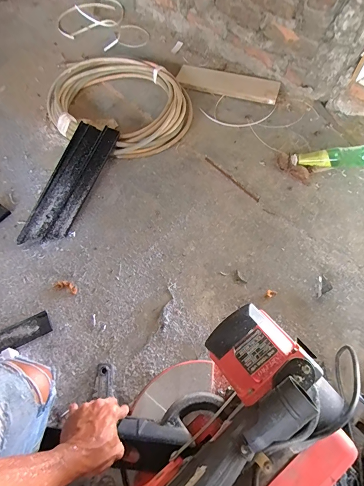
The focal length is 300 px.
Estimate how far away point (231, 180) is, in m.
0.891
